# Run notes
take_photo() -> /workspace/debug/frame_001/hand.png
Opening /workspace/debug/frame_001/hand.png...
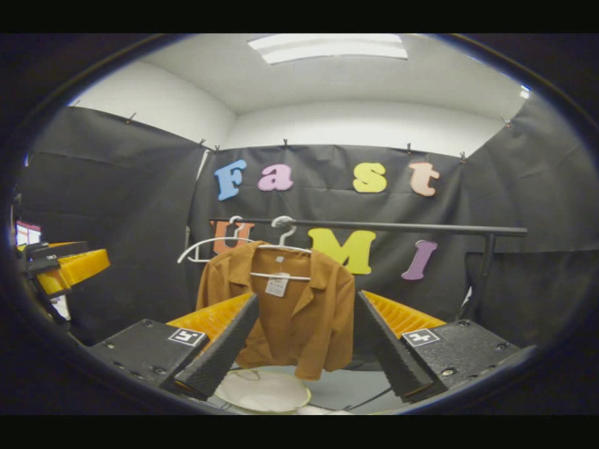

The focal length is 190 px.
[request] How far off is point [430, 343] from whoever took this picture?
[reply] 4.9 centimeters from the camera.
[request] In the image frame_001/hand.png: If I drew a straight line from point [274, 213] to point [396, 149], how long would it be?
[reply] About 89.3 centimeters, straight-line.
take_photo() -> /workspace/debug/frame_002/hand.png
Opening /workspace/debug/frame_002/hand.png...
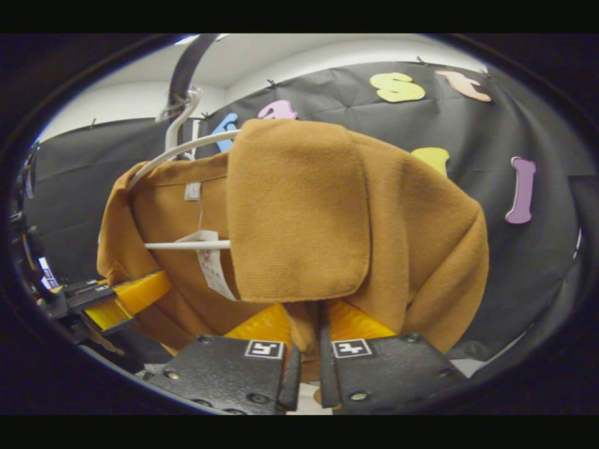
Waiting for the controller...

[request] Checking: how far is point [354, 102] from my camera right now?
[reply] Maybe 49.8 centimeters.
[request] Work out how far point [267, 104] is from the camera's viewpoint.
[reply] Close to 66.3 centimeters.
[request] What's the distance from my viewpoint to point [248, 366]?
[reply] Maybe 5.0 centimeters.
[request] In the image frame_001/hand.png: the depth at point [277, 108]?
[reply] I'd estimate 143.5 centimeters.
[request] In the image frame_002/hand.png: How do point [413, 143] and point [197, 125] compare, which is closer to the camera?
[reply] The nearer one is point [413, 143].
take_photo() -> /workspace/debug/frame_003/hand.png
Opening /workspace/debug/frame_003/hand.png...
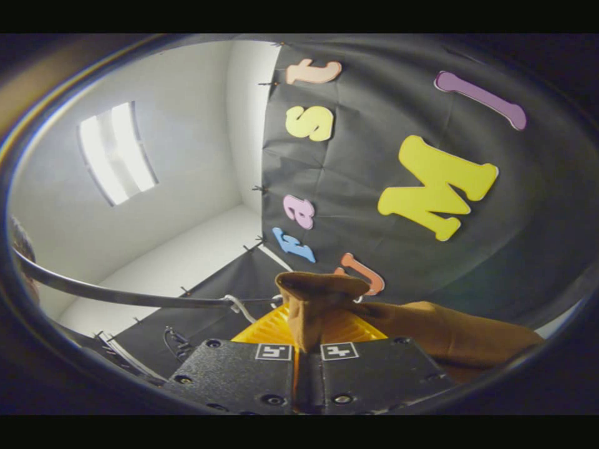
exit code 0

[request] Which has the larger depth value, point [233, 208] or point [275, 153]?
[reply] Point [233, 208] lies farther out.
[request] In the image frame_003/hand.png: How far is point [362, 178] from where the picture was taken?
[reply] 60.5 centimeters.
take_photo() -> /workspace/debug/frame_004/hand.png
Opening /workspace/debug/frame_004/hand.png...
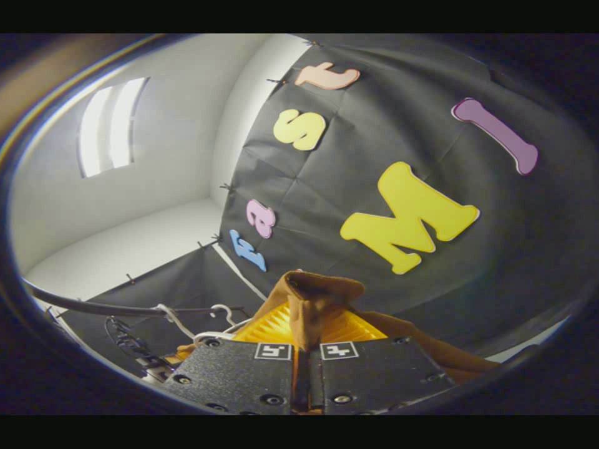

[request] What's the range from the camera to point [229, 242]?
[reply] 118.7 centimeters from the camera.
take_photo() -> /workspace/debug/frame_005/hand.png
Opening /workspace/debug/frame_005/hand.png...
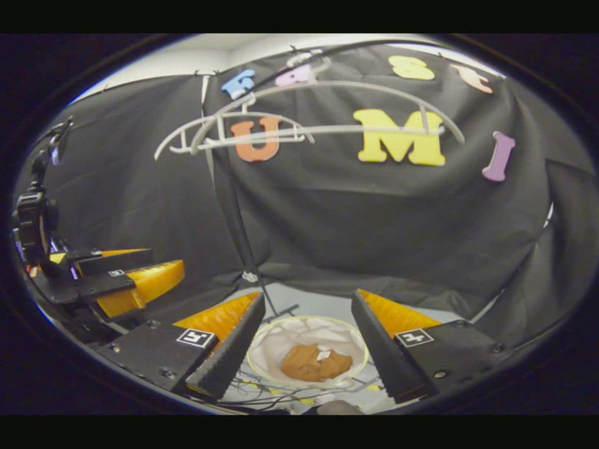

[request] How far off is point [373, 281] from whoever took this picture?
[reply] Roughly 105.4 centimeters from the viewpoint.
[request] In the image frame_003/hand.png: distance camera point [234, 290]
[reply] Roughly 122.8 centimeters from the viewpoint.
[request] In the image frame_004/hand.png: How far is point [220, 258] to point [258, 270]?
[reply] 36.8 centimeters
